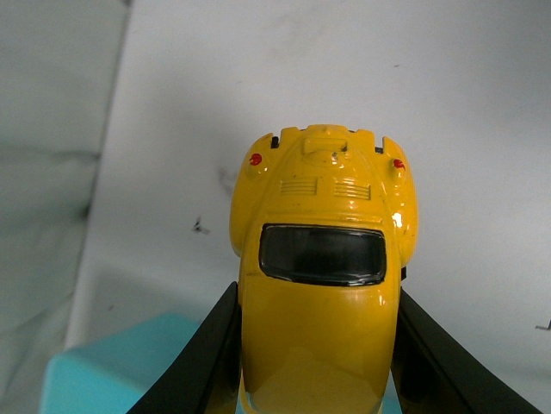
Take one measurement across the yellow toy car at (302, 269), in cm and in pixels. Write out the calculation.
Actual size ≈ 3.7 cm
Endpoints: (240, 269), (401, 269)
Apparent size = 401 − 240 = 161 px
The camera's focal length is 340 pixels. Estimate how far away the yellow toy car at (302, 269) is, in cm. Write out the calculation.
Depth = focal length × actual size ÷ apparent size = 340 × 3.7 ÷ 161 = 7.8 cm
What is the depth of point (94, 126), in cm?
29.9
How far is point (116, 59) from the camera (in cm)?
30.5
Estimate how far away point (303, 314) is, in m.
0.073
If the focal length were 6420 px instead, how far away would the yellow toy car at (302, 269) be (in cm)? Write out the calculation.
Depth = focal length × actual size ÷ apparent size = 6420 × 3.7 ÷ 161 = 147.5 cm
